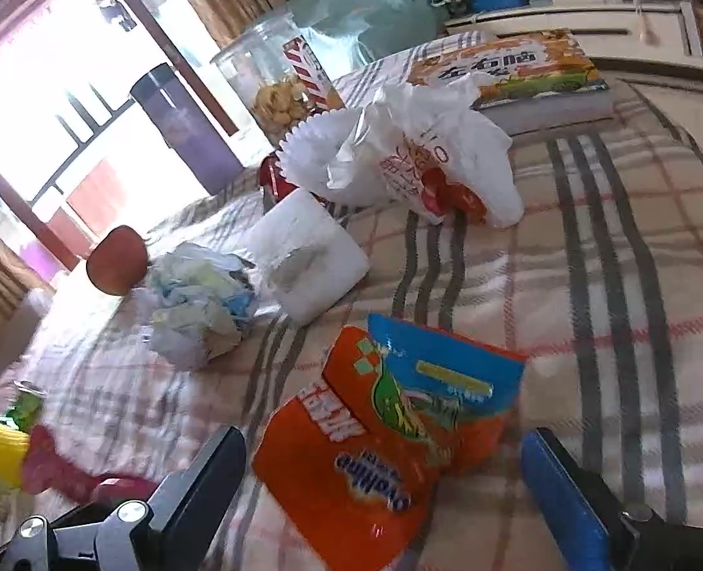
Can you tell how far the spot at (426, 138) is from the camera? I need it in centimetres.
Around 15.0 centimetres
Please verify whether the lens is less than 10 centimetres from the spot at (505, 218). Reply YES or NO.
NO
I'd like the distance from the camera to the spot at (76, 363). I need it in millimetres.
Around 381 millimetres
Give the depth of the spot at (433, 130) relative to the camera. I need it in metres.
Around 0.149 metres
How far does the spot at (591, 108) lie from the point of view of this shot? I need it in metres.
Around 0.186 metres
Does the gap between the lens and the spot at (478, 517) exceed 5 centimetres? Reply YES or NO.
YES
